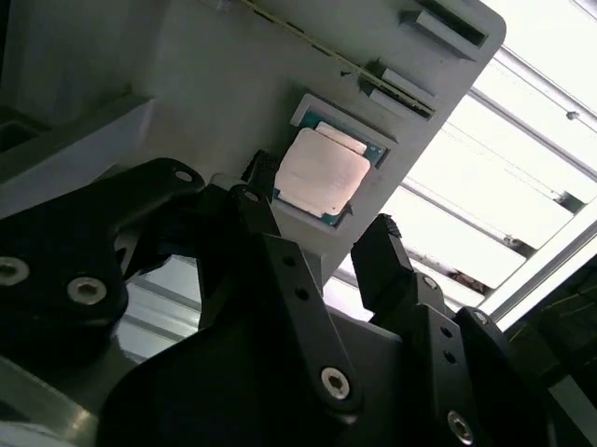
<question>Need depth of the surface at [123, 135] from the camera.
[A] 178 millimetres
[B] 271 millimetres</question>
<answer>A</answer>
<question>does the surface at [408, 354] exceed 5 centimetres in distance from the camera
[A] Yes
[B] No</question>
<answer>A</answer>
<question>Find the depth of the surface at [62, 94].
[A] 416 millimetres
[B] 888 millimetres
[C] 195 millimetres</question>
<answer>C</answer>
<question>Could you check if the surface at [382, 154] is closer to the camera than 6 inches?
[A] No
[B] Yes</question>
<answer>A</answer>
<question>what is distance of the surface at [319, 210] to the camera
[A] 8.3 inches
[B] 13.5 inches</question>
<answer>A</answer>
